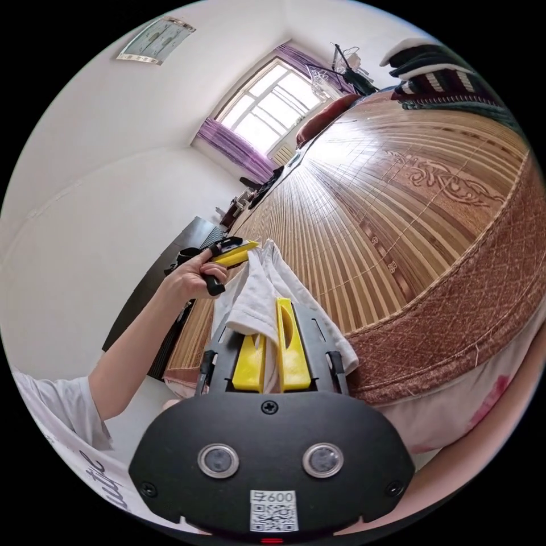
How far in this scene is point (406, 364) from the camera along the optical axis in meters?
0.095

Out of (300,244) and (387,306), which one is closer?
(387,306)

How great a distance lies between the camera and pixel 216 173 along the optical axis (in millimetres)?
3369

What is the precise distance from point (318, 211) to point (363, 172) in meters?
0.143

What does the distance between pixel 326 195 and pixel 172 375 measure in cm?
108.8

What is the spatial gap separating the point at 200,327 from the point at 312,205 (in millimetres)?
707

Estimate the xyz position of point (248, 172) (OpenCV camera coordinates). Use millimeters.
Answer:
(-644, -2852, 3661)

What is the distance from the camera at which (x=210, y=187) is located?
9.921 feet

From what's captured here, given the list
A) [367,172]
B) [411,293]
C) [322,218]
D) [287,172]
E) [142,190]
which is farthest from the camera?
[142,190]

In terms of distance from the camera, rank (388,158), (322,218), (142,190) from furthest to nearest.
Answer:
(142,190) > (322,218) > (388,158)

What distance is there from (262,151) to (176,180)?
2358 millimetres

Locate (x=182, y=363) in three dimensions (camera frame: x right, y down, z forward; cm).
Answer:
(-45.3, 41.3, 66.6)

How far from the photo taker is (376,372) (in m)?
0.115

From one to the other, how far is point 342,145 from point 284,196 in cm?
38.8

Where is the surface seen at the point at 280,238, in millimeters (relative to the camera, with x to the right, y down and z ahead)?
(22, -129, 479)

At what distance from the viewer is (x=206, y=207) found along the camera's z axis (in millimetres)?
2738

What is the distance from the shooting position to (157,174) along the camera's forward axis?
7.178 feet

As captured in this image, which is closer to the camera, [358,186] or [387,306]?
[387,306]

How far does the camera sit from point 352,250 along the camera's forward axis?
217 mm

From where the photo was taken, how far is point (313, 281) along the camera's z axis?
252 millimetres

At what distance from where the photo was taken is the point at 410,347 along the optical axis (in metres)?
0.099

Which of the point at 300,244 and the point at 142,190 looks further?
the point at 142,190

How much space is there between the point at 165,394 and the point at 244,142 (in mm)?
4953
